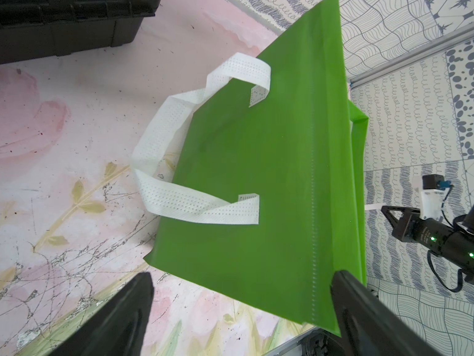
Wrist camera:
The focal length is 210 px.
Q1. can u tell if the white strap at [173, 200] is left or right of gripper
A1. I'd say left.

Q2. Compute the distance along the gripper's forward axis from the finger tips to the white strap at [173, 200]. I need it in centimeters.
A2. About 6.8 centimeters, forward only.

